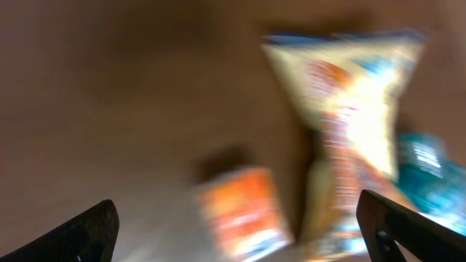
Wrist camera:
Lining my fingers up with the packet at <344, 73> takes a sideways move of 0.104 m right.
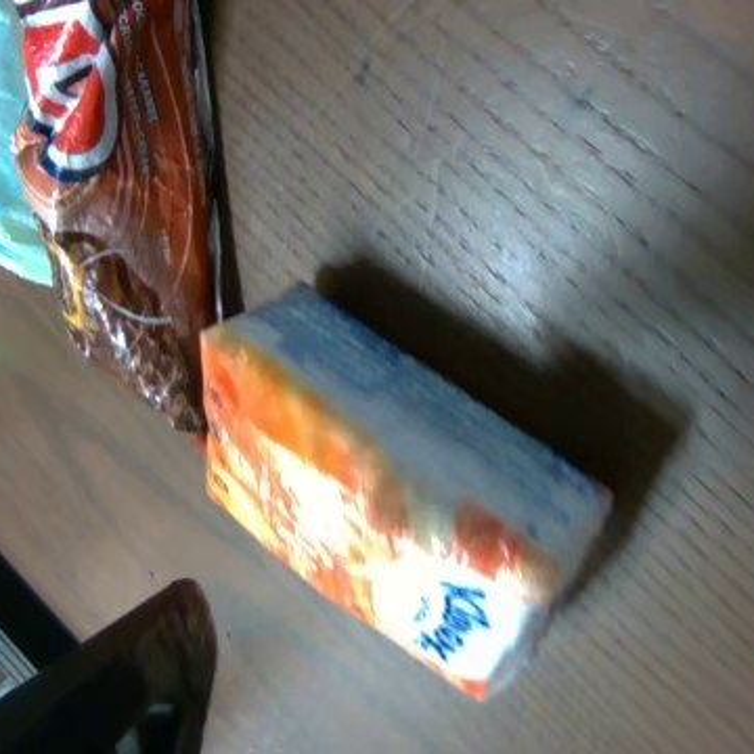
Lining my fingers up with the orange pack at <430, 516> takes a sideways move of 0.007 m left.
